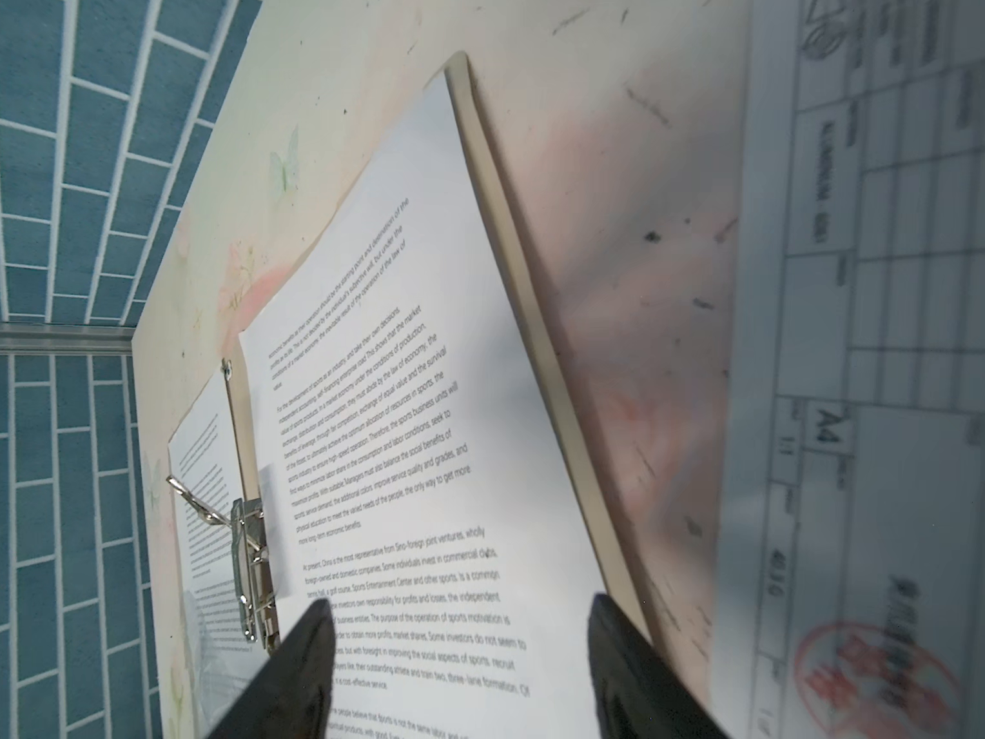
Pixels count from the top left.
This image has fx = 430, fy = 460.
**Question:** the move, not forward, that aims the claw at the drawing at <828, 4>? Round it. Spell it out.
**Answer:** right seven centimetres; up eleven centimetres

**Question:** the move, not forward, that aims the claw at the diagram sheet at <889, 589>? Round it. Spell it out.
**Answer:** right eight centimetres; up two centimetres

